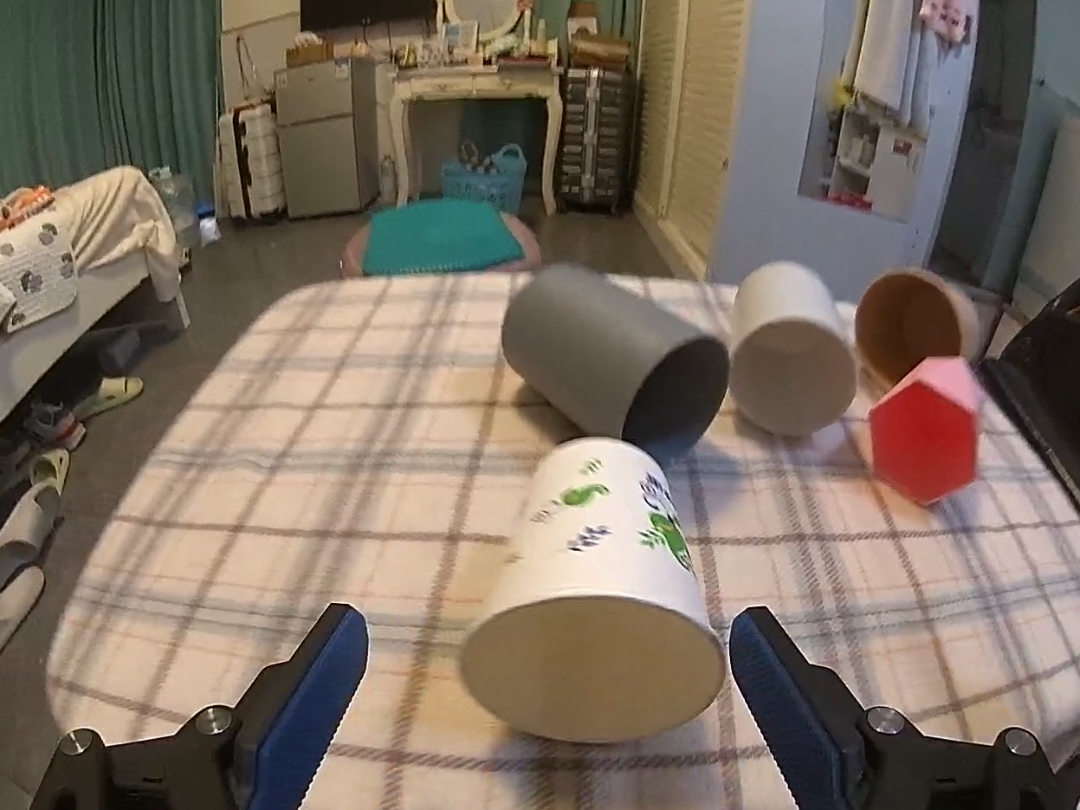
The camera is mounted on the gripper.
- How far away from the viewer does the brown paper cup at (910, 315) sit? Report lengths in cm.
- 32.0 centimeters
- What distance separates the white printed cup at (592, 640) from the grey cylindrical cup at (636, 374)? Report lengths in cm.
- 12.2 centimeters
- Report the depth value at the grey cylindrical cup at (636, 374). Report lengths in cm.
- 20.7 centimeters
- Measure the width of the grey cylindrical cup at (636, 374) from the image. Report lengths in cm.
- 6.6 centimeters
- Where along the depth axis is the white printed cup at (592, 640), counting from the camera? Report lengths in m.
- 0.114 meters
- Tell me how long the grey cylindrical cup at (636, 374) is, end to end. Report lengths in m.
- 0.116 meters
